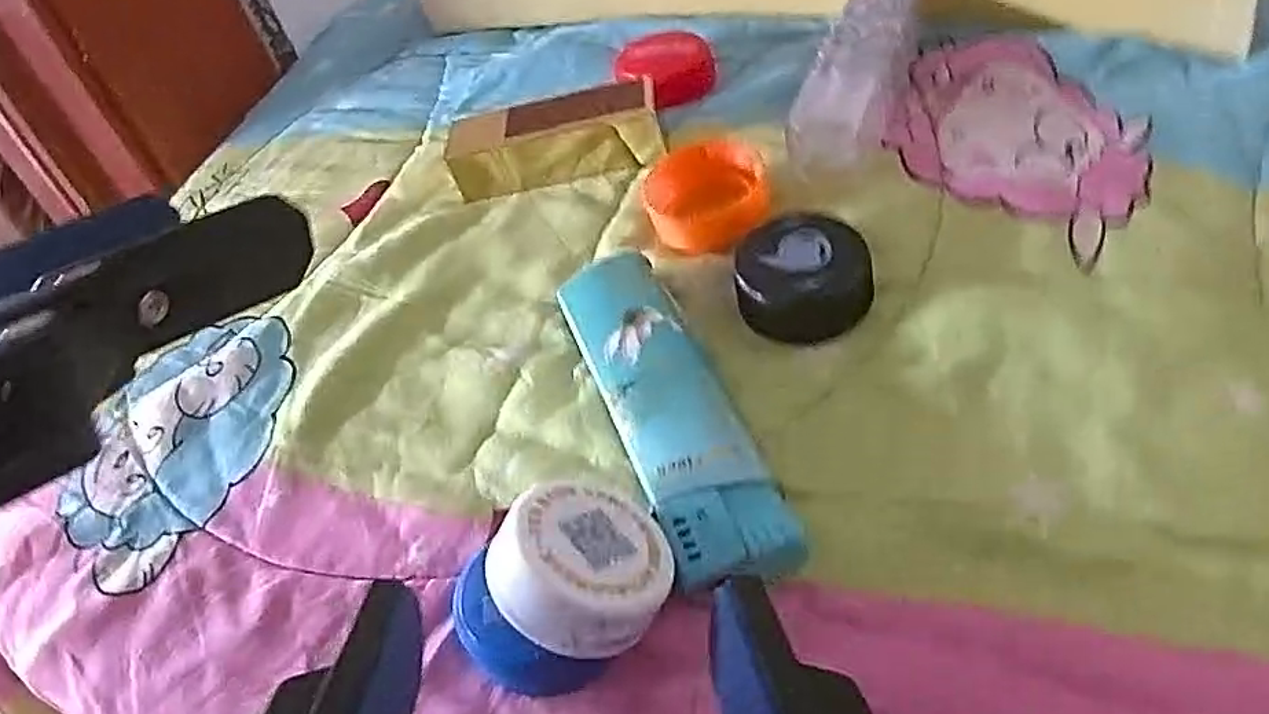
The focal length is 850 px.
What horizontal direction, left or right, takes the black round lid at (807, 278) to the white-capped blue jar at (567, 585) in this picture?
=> Left.
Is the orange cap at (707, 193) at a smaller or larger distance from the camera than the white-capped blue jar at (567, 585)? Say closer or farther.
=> Farther.
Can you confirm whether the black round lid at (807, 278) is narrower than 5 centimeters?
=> Yes.
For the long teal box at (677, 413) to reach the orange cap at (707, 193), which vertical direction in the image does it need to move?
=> Up.
